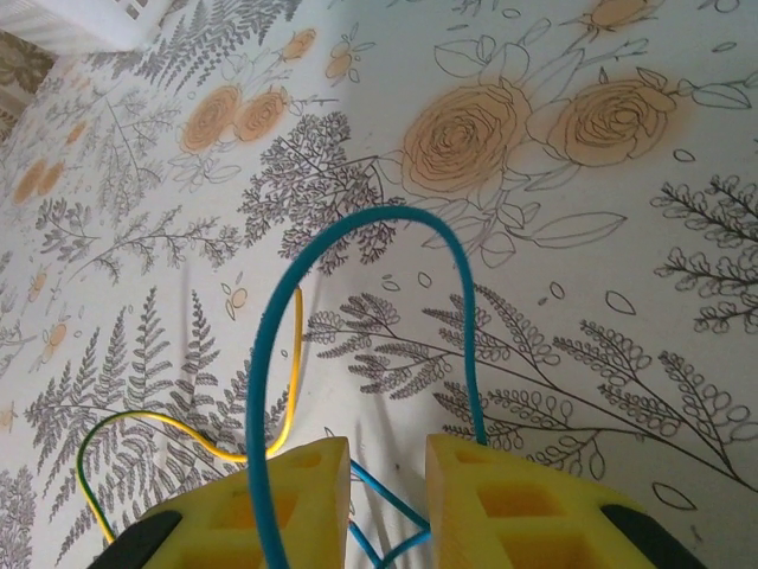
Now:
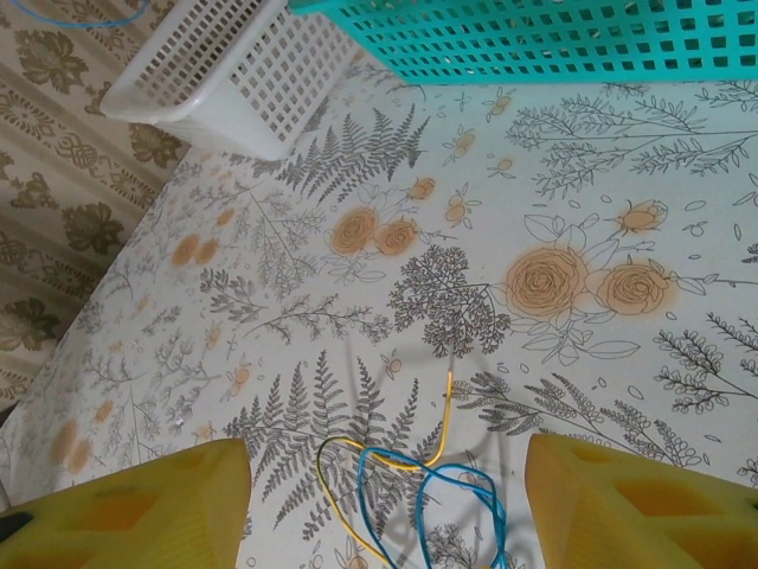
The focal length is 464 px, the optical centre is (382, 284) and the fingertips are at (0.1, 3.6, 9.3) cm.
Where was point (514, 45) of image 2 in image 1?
out of view
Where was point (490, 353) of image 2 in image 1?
[373, 262]
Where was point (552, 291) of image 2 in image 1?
[473, 149]
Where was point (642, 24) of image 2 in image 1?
out of view
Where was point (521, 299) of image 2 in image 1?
[424, 169]
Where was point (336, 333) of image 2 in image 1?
[172, 260]
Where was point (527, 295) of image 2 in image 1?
[434, 162]
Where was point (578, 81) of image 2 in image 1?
out of view
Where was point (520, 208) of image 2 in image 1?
[429, 37]
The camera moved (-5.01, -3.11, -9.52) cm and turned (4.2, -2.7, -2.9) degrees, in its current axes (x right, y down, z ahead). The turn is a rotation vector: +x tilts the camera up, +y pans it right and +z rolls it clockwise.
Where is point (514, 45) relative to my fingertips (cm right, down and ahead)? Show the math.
Match in image 1: out of view, so can't triangulate
Estimated depth ≈ 26.8 cm
Right of the camera = (x - centre x) × depth / focal length = (514 - 382) × 26.8 / 464 = 7.6 cm
Down from the camera = (y - centre y) × depth / focal length = (45 - 284) × 26.8 / 464 = -13.8 cm
From the fingertips = (right, down, depth) - fingertips = (7.6, -13.8, 26.8) - (0.1, 3.6, 9.3) = (7.5, -17.4, 17.5) cm
If I closed now, would that point be between the fingertips? no
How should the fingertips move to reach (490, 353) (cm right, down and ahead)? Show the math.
Match in image 1: (373, 262)
Lens distortion: small
With the camera's turn undone = (373, 262) rotated by (-4.2, 2.7, 2.9) degrees = (395, 296)
Disparity in x = 395 - 490 = -95 px
Pixels from centre = 395 - 382 = 13 px
Depth = (focal length × move right - pixels from centre × move ahead) / disparity = (464 × (-5.01) - 13 × (-9.52)) / (-95) = (-2324.64 - (-123.76)) / (-95) = -2200.88 / (-95) = 23.2 cm
Right of the camera = (x - centre x) × depth / focal length = (490 - 382) × 23.2 / 464 = 5.4 cm
Down from the camera = (y - centre y) × depth / focal length = (353 - 284) × 23.2 / 464 = 3.4 cm
From the fingertips = (right, down, depth) - fingertips = (5.4, 3.4, 23.2) - (0.1, 3.6, 9.3) = (5.3, -0.2, 13.9) cm
If I closed now, would that point be between the fingertips? no
